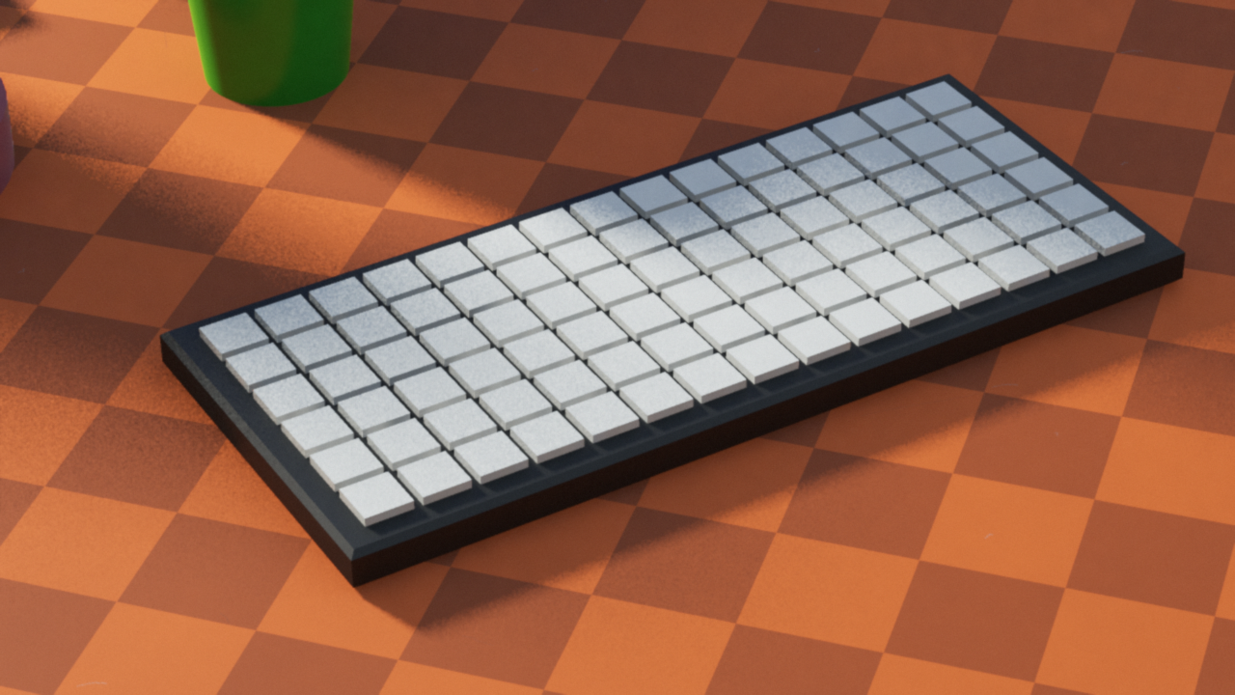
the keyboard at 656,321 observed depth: 1058 millimetres
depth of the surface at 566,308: 1064 millimetres
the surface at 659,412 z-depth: 1020 millimetres
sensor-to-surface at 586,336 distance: 1052 millimetres
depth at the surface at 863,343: 1052 millimetres
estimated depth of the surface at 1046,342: 1077 millimetres
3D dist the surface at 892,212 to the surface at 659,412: 132 millimetres
